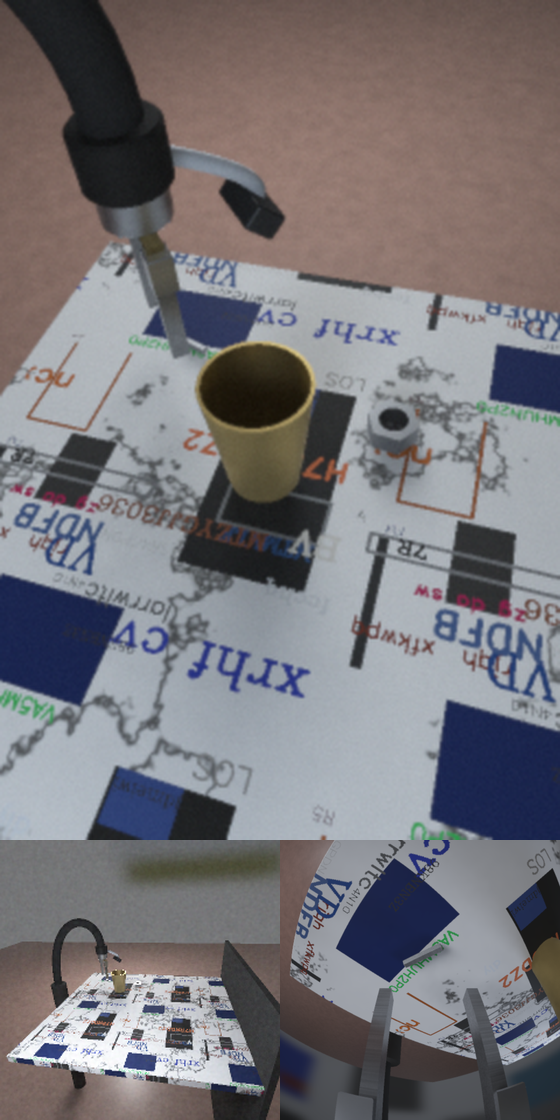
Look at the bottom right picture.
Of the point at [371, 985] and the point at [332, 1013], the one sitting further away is the point at [332, 1013].
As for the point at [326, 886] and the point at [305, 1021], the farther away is the point at [305, 1021].
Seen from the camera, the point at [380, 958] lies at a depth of 13.7 centimeters.
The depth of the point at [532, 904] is 9.4 centimeters.
